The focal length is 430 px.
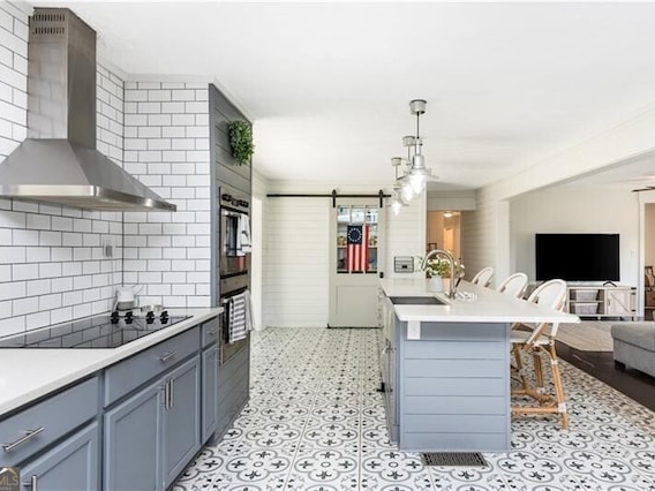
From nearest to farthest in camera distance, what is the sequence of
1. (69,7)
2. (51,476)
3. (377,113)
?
(51,476), (69,7), (377,113)

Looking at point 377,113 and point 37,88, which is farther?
point 377,113

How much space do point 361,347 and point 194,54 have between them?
4340 millimetres

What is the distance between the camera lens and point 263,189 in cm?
697

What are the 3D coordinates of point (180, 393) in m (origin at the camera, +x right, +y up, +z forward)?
(-0.80, -0.80, 2.31)

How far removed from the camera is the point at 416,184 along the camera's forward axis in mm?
3680

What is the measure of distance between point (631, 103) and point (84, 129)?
3.86 meters

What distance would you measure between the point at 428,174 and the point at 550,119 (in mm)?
1299

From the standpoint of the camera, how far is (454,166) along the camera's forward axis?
19.9 feet

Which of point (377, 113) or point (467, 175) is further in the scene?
point (467, 175)

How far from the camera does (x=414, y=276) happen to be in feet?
24.1

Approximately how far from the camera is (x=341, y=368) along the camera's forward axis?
4853 mm

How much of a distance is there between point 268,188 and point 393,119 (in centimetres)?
378

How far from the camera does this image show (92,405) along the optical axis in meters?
1.56

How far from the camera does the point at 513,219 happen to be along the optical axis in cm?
853

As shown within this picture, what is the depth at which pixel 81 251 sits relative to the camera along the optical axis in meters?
2.51

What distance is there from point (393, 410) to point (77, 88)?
279cm

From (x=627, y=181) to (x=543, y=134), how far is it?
4.29m

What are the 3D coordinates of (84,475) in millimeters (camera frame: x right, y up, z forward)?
(-866, -820, 1514)

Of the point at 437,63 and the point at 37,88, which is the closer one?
the point at 37,88

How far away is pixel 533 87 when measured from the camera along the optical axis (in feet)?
10.2

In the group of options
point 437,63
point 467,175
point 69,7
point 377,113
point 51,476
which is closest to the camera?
point 51,476

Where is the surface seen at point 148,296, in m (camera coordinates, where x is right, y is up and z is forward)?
(-1.24, -0.35, 2.94)
